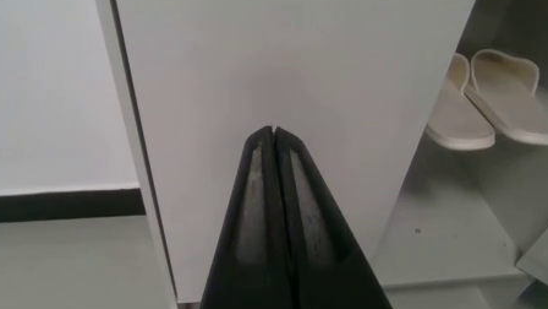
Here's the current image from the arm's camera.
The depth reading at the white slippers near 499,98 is 47 centimeters.
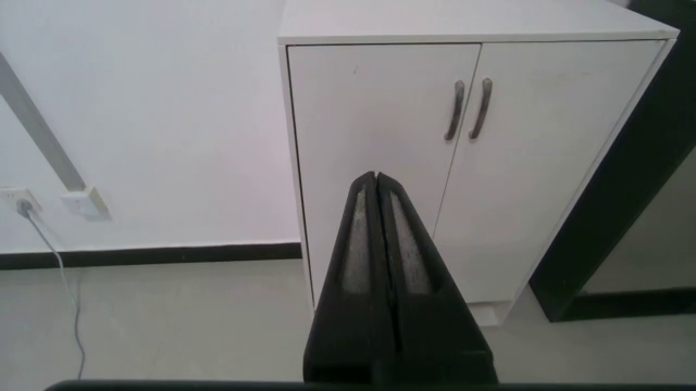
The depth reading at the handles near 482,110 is 49 centimeters.
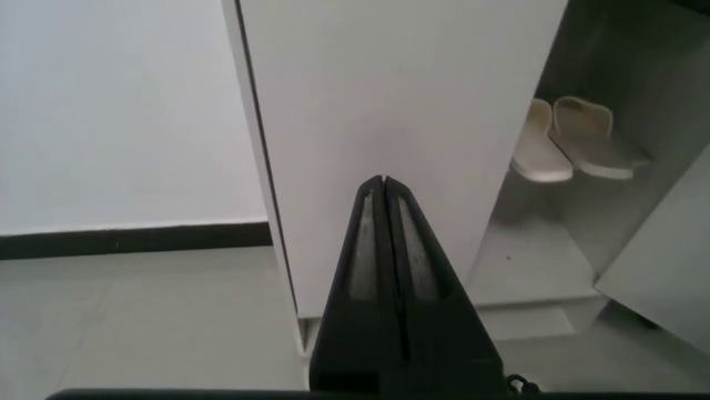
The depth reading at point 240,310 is 68 centimeters.
